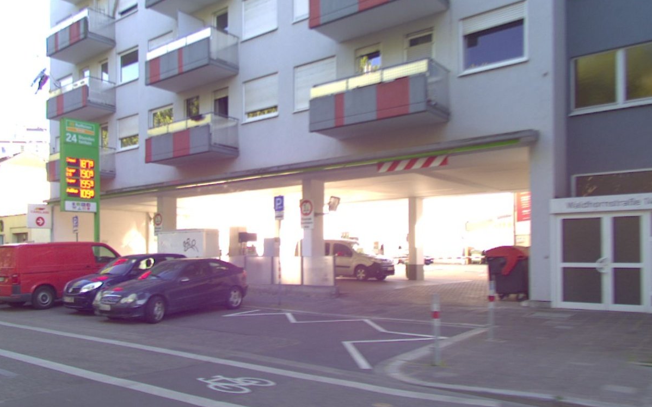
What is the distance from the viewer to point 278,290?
57.0 ft

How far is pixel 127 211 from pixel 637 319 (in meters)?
25.1

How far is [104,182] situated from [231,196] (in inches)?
228

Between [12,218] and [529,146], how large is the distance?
4903 centimetres

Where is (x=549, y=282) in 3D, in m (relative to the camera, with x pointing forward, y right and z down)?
(12.94, 5.01, 1.76)

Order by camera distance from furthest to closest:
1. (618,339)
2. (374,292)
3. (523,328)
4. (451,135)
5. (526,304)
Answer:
1. (374,292)
2. (451,135)
3. (526,304)
4. (523,328)
5. (618,339)

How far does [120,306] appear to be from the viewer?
37.6ft

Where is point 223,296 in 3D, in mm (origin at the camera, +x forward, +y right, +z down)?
(13737, -2668, 2350)

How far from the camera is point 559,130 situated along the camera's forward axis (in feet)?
44.2

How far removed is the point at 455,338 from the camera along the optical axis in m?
9.26

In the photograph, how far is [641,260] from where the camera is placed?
474 inches

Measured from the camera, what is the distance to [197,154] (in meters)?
18.2

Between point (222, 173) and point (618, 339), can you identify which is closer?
point (618, 339)

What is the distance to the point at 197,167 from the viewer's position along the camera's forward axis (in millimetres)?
19866

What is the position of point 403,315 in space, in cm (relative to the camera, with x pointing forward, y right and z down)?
(1250, 172, 250)

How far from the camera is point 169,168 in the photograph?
20758 mm

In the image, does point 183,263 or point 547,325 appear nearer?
point 547,325

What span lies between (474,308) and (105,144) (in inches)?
708

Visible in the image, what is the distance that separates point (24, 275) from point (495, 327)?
12.3 meters

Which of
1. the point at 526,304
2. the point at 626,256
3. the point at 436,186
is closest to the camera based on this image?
the point at 626,256

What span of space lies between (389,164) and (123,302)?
784cm

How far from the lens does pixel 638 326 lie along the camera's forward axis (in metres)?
9.88

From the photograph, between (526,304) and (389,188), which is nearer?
(526,304)
